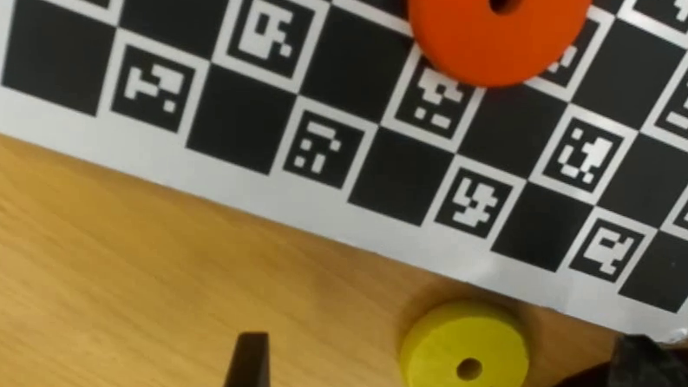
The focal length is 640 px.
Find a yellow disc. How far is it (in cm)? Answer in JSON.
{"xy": [458, 347], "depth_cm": 17.7}
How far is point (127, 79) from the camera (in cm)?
13.6
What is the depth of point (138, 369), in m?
0.190
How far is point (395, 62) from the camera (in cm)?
13.9
